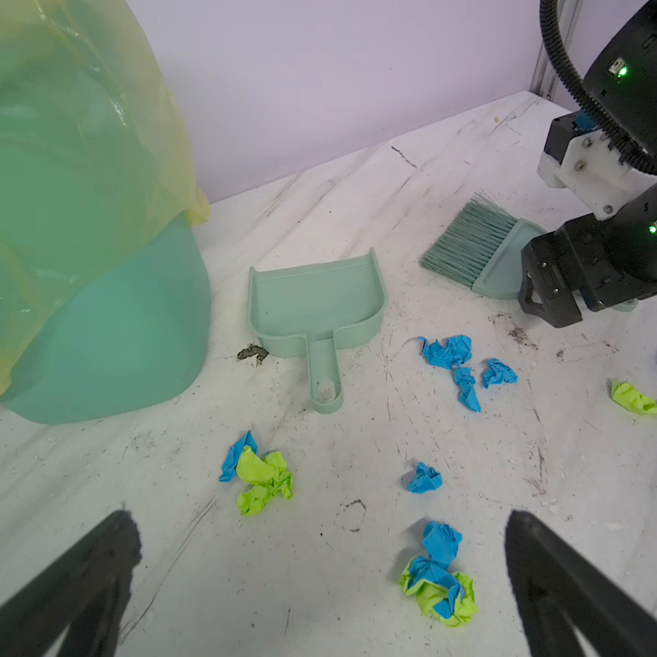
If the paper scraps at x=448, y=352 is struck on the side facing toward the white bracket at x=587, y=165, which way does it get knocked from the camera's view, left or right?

left

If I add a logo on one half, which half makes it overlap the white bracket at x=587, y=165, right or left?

right

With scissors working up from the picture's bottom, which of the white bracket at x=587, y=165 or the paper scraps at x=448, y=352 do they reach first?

the paper scraps

